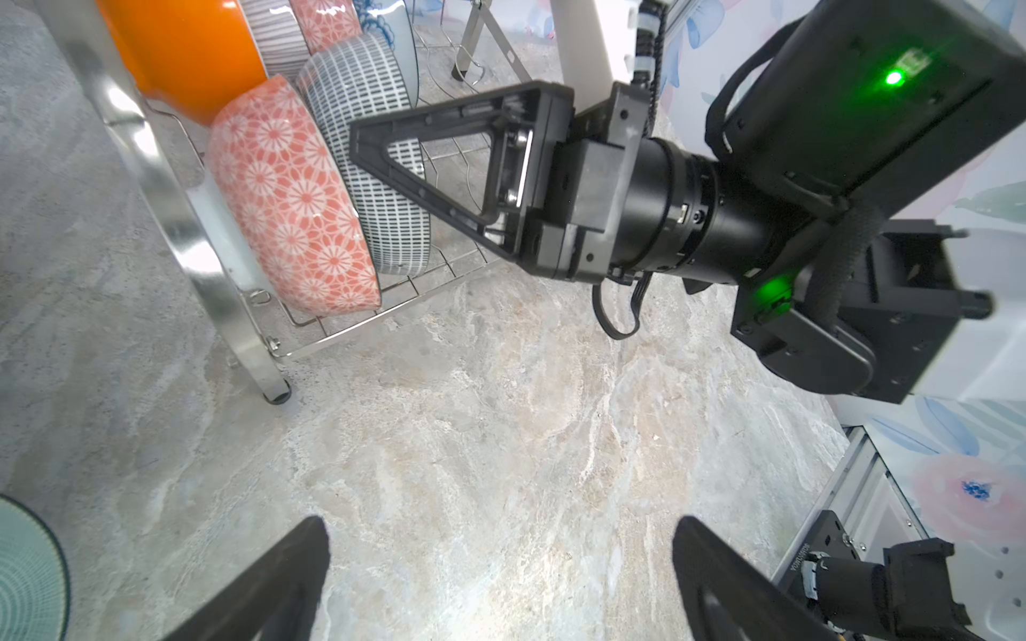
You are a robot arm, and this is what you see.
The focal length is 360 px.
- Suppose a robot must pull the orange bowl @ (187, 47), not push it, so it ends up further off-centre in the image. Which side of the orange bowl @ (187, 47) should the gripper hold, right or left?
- left
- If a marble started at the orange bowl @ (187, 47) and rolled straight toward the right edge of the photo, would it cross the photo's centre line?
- yes
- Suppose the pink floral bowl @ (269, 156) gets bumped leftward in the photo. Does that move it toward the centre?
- no
